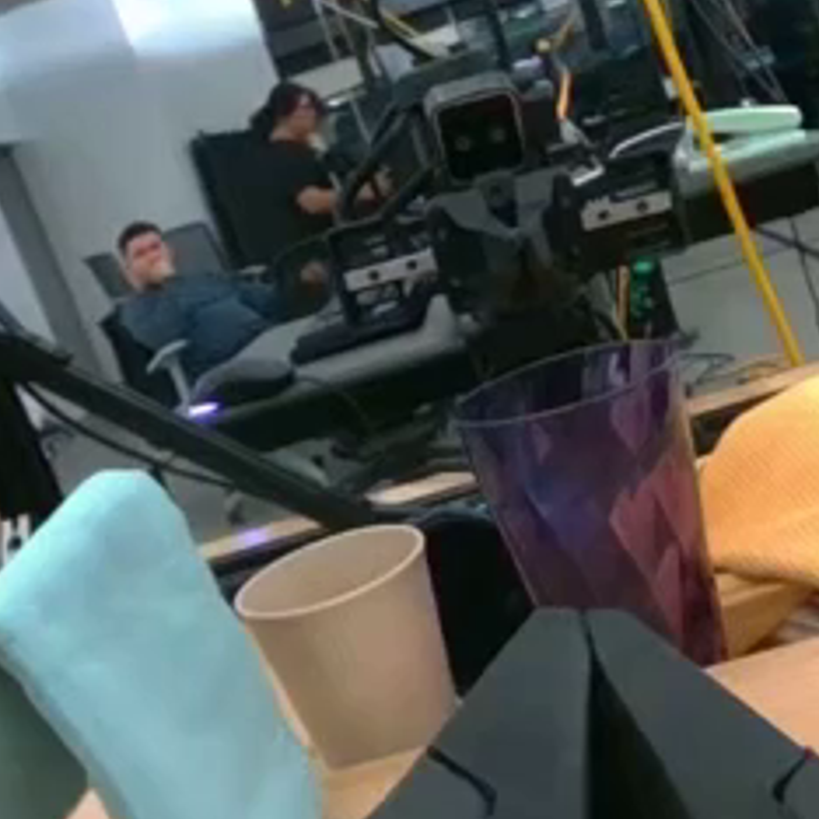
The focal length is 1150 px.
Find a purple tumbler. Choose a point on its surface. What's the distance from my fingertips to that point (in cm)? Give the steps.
Where the fingertips would meet: pixel (599, 658), depth ≈ 10.9 cm
Purple tumbler: pixel (572, 428), depth ≈ 40.3 cm
Forward = object depth − fingertip depth = 40.3 − 10.9 = 29.4 cm
Right of the fingertips ≈ 1.9 cm
Down from the fingertips ≈ -3.1 cm
Total distance = √(forward² + right² + down²) = √(29.4² + 1.9² + (-3.1)²) = 29.6 cm
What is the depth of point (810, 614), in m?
0.49
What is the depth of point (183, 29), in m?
5.92
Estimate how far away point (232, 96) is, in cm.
605.9
